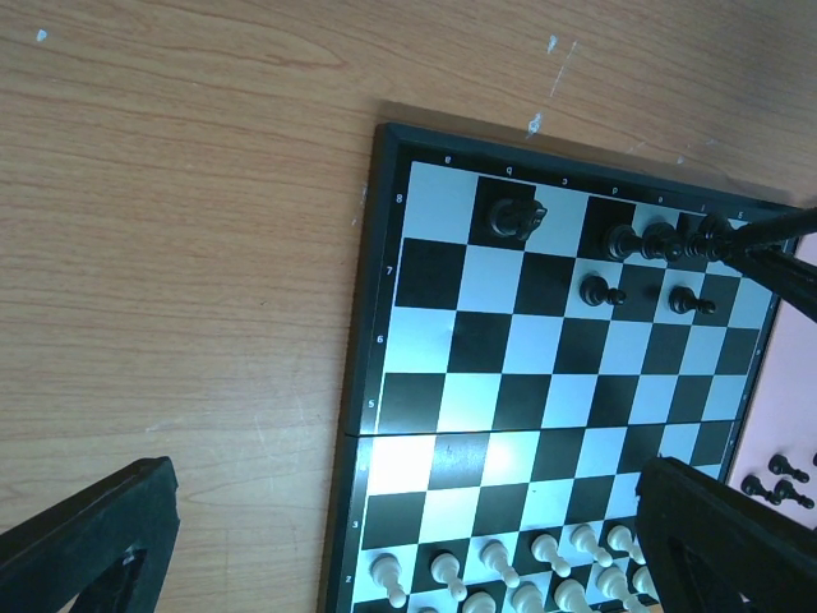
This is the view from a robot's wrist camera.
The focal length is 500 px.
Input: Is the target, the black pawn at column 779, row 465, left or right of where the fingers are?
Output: That's right.
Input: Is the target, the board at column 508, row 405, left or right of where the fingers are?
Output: That's right.
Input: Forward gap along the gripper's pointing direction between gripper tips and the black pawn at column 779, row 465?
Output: Estimated 223 millimeters.
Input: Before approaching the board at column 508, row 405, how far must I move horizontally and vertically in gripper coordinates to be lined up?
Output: Move the gripper 53 millimeters to the right and 85 millimeters down.
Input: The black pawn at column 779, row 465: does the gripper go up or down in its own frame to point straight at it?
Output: Move down.
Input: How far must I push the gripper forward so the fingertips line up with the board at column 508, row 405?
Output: The board at column 508, row 405 is 146 millimeters ahead.
